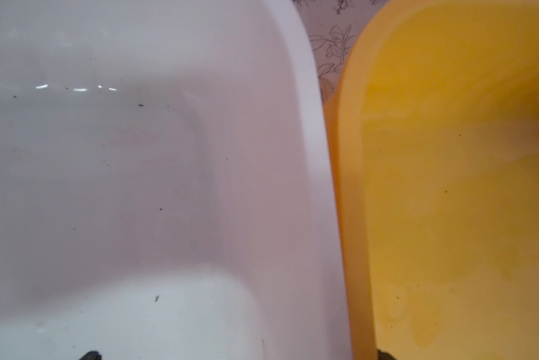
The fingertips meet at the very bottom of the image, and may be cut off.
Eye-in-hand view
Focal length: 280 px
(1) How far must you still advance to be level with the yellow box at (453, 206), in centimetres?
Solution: It's 8.6 centimeters.
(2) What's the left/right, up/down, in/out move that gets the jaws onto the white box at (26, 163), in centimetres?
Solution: 9.8 centimeters left, 4.6 centimeters up and 5.7 centimeters forward, relative to the hand.
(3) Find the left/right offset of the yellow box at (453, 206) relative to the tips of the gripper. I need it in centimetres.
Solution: About 12.9 centimeters right.
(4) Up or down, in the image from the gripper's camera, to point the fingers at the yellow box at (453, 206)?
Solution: It's up.
